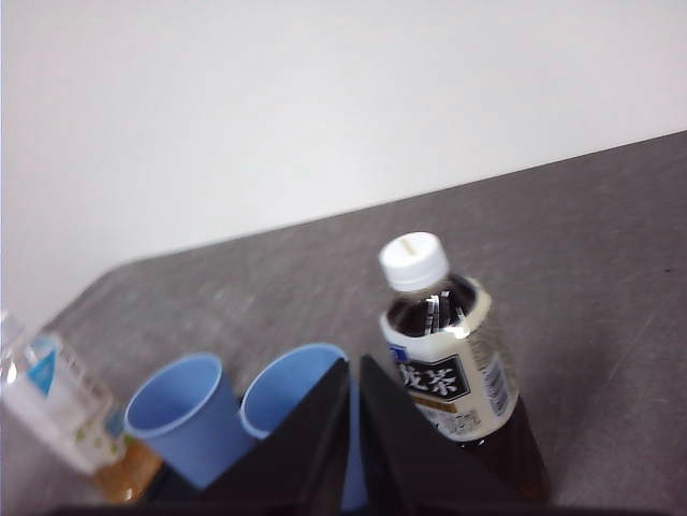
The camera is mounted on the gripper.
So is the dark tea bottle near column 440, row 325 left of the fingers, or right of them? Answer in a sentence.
In the photo, the dark tea bottle near column 440, row 325 is found to the right of the gripper.

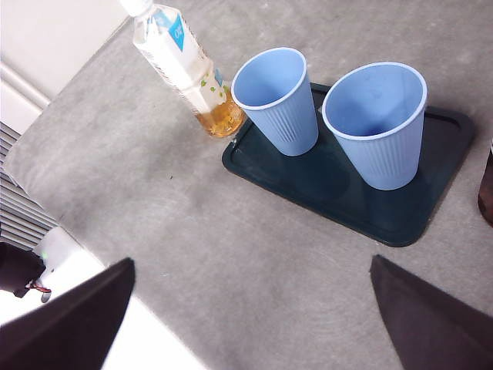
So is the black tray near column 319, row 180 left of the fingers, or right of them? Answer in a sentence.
In the photo, the black tray near column 319, row 180 is found to the right of the gripper.

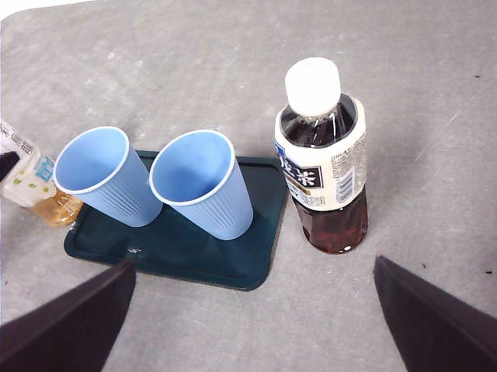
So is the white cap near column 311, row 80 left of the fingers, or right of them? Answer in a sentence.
In the photo, the white cap near column 311, row 80 is found to the right of the gripper.

